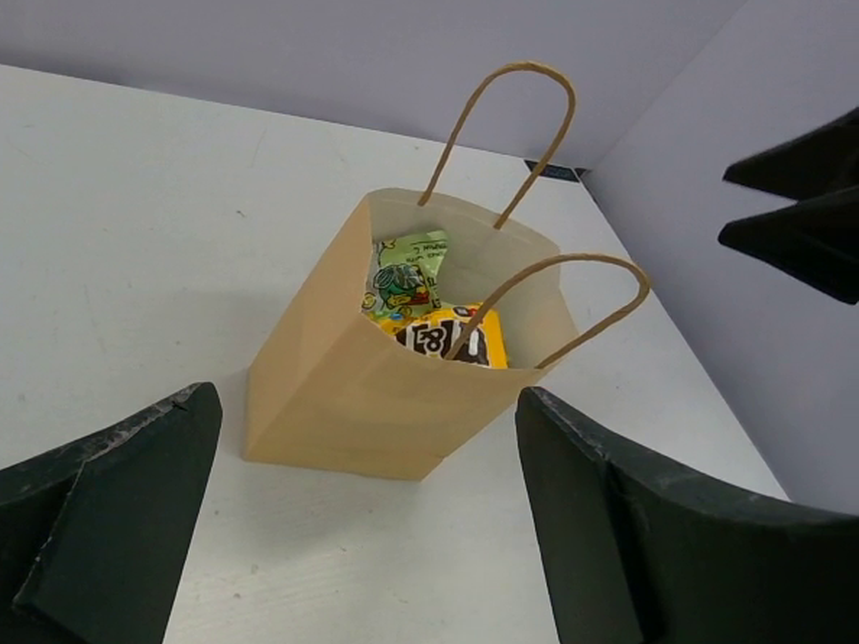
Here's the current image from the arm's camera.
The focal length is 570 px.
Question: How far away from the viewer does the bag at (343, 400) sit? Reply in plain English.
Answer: Estimated at 332 millimetres.

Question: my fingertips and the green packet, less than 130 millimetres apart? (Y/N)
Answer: N

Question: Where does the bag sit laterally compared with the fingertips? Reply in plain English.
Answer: Something like 20 millimetres to the left.

